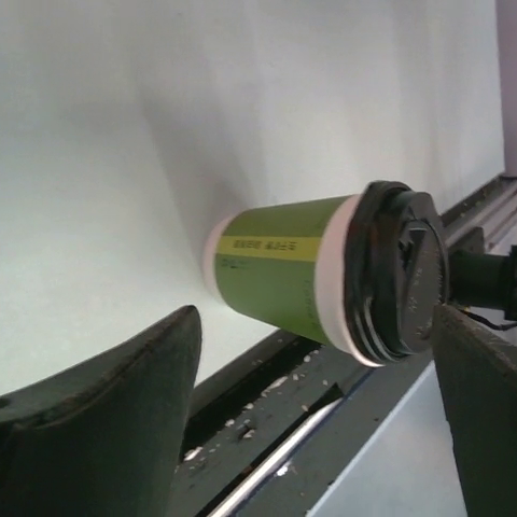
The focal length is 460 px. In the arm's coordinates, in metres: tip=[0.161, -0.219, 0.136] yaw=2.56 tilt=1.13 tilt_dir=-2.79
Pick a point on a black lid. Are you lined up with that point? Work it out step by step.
Black lid: pixel (395, 277)
Going straight down, the gripper lands at: (111, 285)
Error right in the picture ≈ 0.063 m
Error up in the picture ≈ 0.007 m
Picture right, in the arm's axes = (cos(yaw), sin(yaw)) = (cos(2.56), sin(2.56)) = (-0.836, 0.549)
Picture up, in the arm's axes = (-sin(yaw), cos(yaw)) = (-0.549, -0.836)
Move = error right × picture right + error up × picture up = 0.063 × (-0.836, 0.549) + 0.007 × (-0.549, -0.836) = (-0.057, 0.029) m
Goal = tip + move = (0.161, -0.219) + (-0.057, 0.029) = (0.104, -0.190) m
Length of the move = √((-0.057)² + 0.029²) = 0.064 m
Lined up (within 0.02 m)? 0.064 ≥ 0.02, so no
